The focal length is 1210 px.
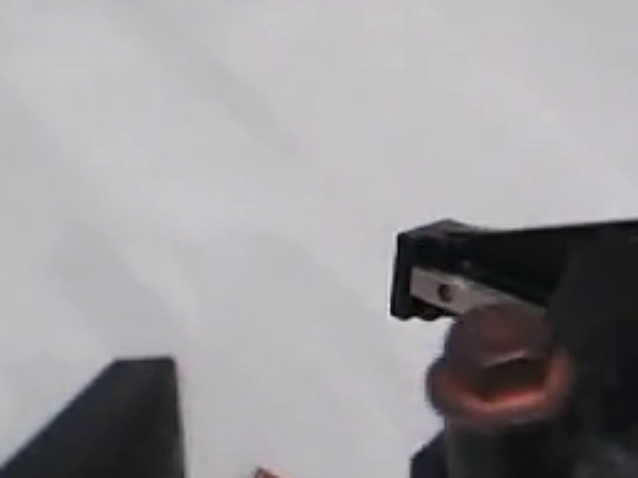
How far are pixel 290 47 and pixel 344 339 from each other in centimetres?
22.4

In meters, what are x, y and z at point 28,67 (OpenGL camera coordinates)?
(-0.130, 0.077, -0.548)

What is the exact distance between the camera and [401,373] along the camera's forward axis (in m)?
0.530

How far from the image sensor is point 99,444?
0.100 meters

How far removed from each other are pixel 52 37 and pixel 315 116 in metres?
0.146

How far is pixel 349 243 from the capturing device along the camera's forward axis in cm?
57.9

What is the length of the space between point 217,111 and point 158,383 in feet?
1.630

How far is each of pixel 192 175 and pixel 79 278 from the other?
9.9 cm

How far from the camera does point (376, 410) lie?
19.90 inches

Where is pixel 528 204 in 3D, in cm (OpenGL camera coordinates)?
(12.2, 2.0, -69.9)

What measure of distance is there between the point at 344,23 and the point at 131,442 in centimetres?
66.1

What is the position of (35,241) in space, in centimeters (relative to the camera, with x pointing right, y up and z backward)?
(-10.7, 0.0, -47.3)

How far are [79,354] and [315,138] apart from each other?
223mm

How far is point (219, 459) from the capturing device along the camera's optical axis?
44.4cm

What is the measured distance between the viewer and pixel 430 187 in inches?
25.75

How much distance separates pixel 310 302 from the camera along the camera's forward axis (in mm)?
533

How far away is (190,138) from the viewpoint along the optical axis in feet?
1.881

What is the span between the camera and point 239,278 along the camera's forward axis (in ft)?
1.701
